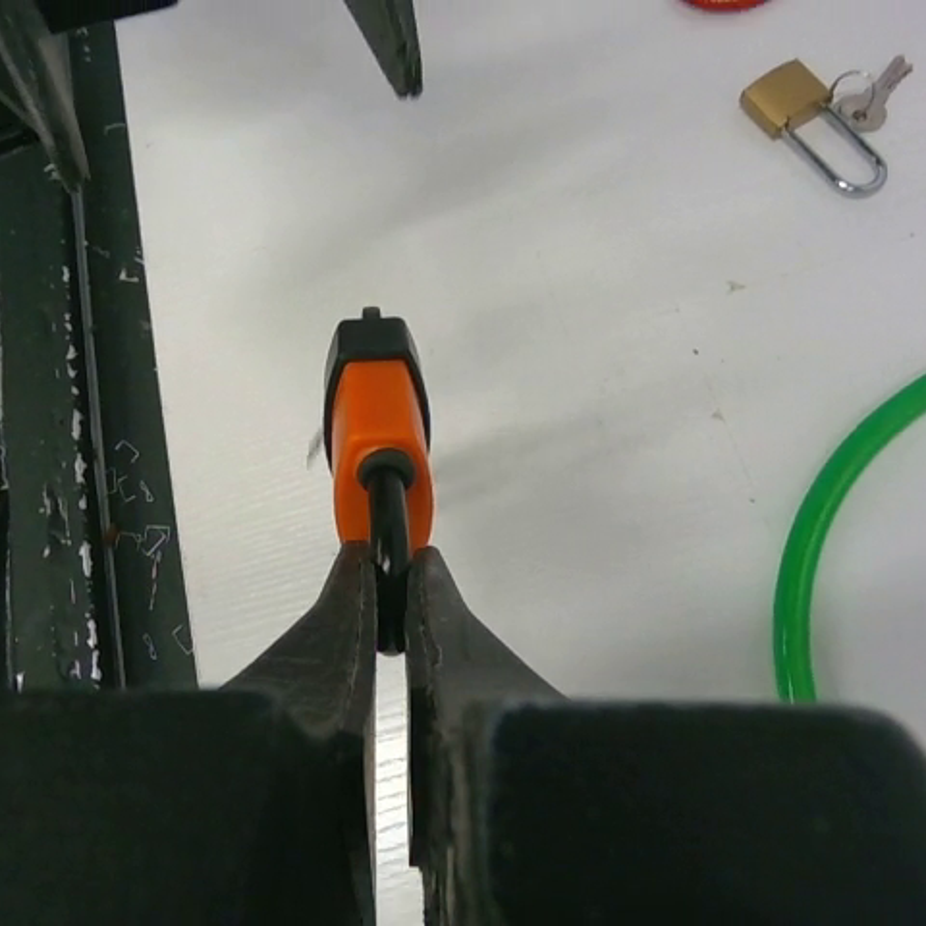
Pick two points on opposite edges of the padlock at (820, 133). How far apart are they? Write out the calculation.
Real size ≈ 7.4 cm
Opposite edges: (762, 75), (877, 190)
Size in the image = √((877 - 762)² + (190 - 75)²) = 163 px
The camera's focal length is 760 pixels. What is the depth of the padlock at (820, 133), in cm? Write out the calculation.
Distance from the camera = focal length × real size / size in the image = 760 × 7.4 / 163 = 34.5 cm
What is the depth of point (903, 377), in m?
0.297
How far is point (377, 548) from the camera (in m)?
0.134
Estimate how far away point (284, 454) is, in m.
0.342
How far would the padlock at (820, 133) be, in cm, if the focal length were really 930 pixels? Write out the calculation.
Distance from the camera = focal length × real size / size in the image = 930 × 7.4 / 163 = 42.2 cm
